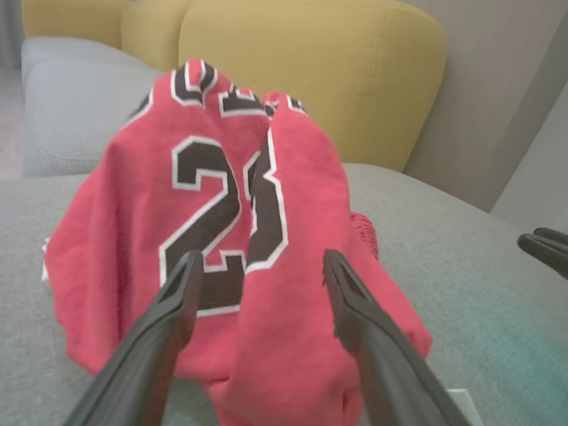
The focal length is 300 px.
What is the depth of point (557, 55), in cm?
62.6
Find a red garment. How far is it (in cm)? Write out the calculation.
Pixel: (204, 158)
Edge pixels: (183, 377), (334, 148)
Size in the image = √((334 − 183)² + (377 − 148)²) = 274 px
Real size ≈ 12.7 cm
Distance from the camera = focal length × real size ÷ size in the image = 300 × 12.7 ÷ 274 = 13.9 cm
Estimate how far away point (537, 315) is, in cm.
26.5
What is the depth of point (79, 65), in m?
1.016
